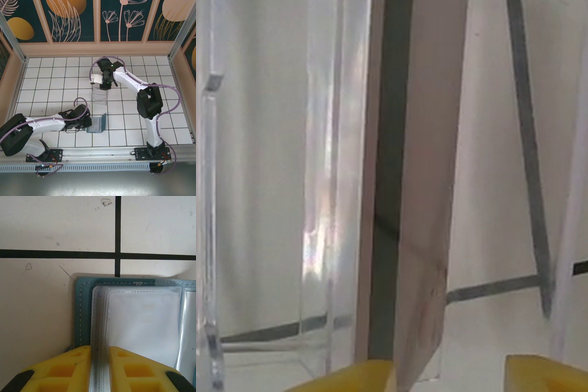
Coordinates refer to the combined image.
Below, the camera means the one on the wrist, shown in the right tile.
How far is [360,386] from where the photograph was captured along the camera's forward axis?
0.268ft

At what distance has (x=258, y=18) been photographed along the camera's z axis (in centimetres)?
16.1

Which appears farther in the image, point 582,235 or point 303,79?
point 582,235

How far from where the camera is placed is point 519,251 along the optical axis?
0.189 meters

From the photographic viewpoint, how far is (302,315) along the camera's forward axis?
0.607 feet

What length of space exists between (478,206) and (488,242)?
1.1cm

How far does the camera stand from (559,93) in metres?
0.177

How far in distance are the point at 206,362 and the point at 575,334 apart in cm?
11.0

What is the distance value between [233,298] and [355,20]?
8.3cm

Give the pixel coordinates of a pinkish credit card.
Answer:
(428, 162)

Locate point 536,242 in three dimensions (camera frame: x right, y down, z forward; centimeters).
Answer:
(4.3, 1.4, 18.9)

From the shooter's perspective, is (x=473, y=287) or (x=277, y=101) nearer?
(x=277, y=101)

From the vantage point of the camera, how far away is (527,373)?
82 mm

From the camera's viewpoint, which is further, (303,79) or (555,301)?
(555,301)

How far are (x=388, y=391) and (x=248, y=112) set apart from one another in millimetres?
99

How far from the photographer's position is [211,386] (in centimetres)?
18.7

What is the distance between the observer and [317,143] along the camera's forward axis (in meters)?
0.172

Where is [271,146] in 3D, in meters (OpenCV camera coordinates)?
(-0.032, -0.013, 0.171)
